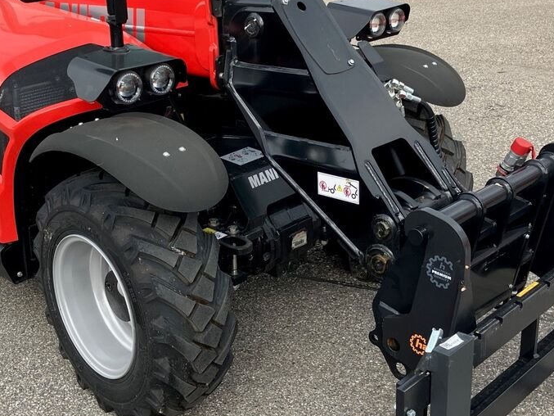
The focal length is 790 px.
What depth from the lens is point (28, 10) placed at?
3.33 metres

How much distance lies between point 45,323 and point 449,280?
1.91 meters

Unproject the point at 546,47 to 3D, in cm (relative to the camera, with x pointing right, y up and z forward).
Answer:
(288, 173, 858)

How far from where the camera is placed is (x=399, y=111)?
290cm

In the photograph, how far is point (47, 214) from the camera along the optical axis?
8.94 ft

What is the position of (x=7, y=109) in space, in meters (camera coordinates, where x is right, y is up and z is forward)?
(-0.95, 0.35, 2.73)

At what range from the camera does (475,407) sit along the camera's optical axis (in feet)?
7.79

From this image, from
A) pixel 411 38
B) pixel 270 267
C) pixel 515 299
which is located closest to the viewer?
pixel 515 299

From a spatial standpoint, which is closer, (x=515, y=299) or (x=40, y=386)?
(x=515, y=299)

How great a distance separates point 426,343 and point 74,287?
4.34 feet

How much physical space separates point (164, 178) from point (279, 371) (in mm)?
1035

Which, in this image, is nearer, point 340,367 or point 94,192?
point 94,192

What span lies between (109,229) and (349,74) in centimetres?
101

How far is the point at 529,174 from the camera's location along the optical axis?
2.56 meters

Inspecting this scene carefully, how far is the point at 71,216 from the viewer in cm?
262

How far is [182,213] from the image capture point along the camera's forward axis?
2540 millimetres

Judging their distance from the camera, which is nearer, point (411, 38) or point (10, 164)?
point (10, 164)

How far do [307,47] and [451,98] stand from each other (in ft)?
3.53

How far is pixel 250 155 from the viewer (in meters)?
2.97

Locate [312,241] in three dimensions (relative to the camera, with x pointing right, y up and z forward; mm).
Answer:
(129, -125, 2943)

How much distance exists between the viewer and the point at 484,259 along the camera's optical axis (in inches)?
95.5

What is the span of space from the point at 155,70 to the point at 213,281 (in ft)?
2.43

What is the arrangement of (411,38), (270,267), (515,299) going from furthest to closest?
(411,38)
(270,267)
(515,299)
